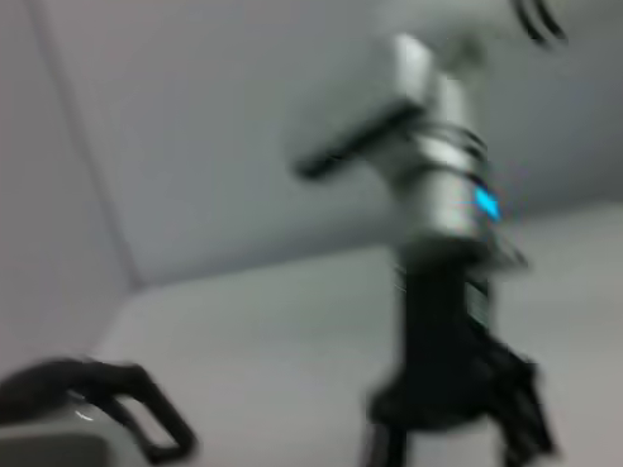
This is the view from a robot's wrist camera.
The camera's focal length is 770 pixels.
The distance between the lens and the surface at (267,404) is 0.68 m.
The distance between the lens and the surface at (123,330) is 0.88 m.
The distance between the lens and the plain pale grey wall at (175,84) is 0.85 m.
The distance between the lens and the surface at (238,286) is 0.91 m.
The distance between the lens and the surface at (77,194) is 0.83 m.
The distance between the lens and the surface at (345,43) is 0.83 m.
